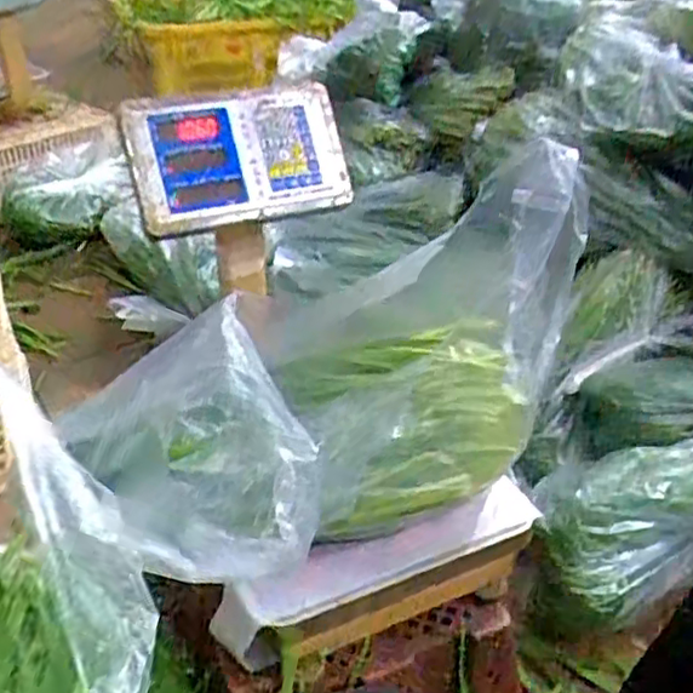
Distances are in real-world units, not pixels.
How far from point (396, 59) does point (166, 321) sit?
2.197 feet

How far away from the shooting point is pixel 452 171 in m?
1.429

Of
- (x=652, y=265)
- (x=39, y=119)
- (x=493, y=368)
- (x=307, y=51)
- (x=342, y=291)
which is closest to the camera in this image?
(x=493, y=368)

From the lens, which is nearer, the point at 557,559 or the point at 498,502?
the point at 498,502

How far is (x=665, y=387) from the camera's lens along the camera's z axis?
1073 millimetres

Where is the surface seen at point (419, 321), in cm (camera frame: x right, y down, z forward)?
(9.1, -3.1, 95.5)

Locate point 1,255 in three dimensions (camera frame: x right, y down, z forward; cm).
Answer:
(-79.5, -21.1, 177.1)

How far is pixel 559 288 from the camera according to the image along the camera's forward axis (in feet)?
2.309

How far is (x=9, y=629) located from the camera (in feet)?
1.546

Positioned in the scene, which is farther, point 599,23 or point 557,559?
point 599,23

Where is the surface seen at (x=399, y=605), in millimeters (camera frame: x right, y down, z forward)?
(51, 253, 751)

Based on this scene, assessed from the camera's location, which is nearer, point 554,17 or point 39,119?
point 554,17

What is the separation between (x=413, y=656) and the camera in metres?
0.771

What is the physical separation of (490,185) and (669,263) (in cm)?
52.2

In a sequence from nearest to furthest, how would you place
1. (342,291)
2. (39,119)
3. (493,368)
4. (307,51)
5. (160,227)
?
(493,368)
(160,227)
(342,291)
(307,51)
(39,119)

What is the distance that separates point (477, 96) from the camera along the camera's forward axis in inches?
57.92

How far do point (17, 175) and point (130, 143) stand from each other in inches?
47.55

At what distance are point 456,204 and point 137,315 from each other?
2.260 ft

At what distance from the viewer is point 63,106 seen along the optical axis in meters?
2.001

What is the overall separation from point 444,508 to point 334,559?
117 millimetres

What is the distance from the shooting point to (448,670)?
79.5cm

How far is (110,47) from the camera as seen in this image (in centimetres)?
236.0

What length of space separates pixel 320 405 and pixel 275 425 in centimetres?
23.3
